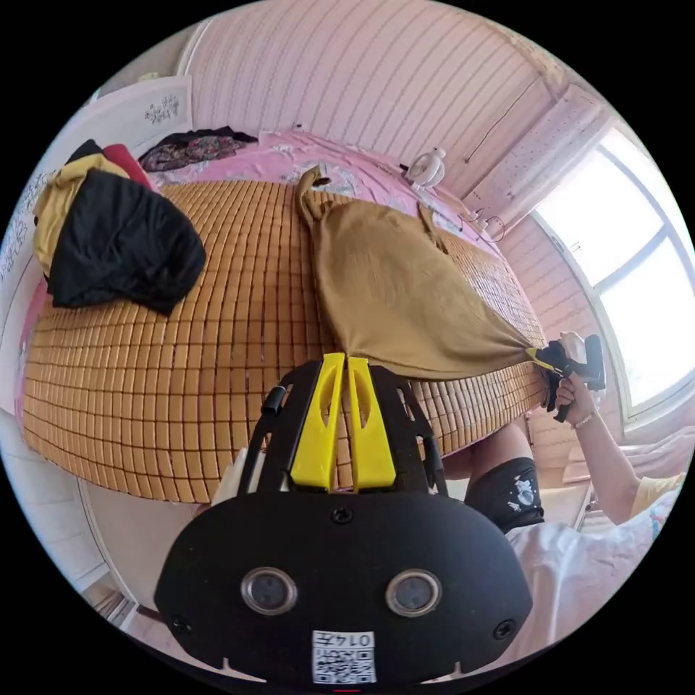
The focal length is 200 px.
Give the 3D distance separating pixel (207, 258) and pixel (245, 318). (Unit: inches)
7.1 inches.
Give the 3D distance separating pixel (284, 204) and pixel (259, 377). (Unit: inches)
19.9 inches.
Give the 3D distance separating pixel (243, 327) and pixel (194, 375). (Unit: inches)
4.3 inches.
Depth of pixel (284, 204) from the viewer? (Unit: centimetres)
47.7 centimetres.
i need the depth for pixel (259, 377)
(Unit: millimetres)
286 millimetres.
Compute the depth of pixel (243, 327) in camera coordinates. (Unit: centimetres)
30.5 centimetres.
